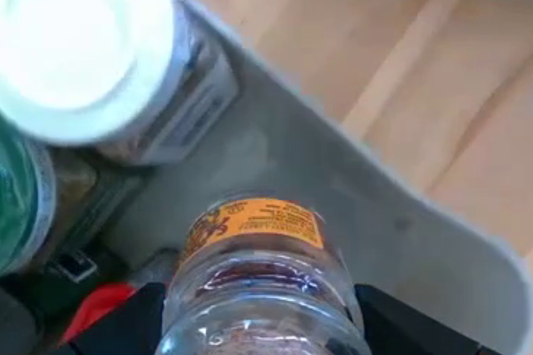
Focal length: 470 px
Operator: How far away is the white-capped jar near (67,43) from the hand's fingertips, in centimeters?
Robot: about 6.9 centimeters
